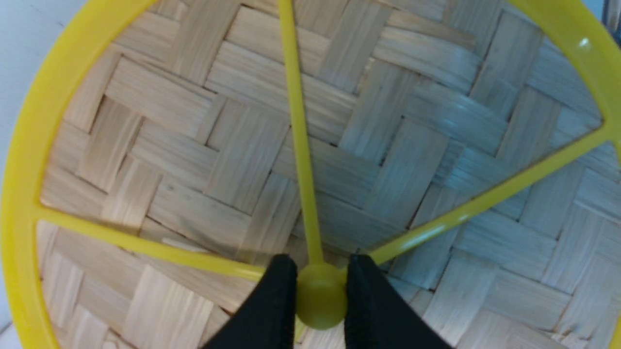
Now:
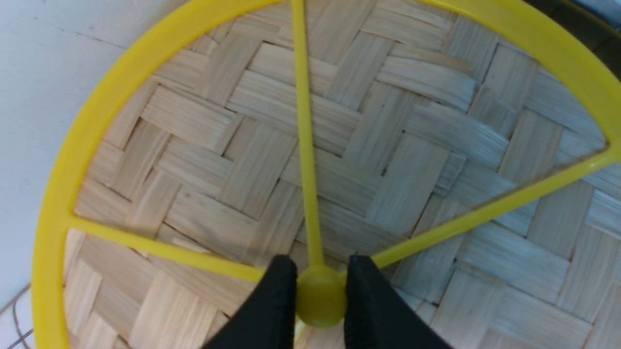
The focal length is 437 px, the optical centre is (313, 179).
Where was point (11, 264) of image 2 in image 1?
hidden
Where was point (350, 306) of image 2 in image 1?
on the gripper
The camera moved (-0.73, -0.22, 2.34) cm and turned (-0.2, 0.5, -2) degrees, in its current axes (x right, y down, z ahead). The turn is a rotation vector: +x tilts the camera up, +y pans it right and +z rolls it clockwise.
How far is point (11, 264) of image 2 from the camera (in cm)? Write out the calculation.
In image 1: hidden, so can't triangulate
Depth: about 22.7 cm
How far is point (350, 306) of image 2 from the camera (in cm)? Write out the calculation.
In image 1: it moves with the camera, so can't triangulate
Depth: about 10.5 cm
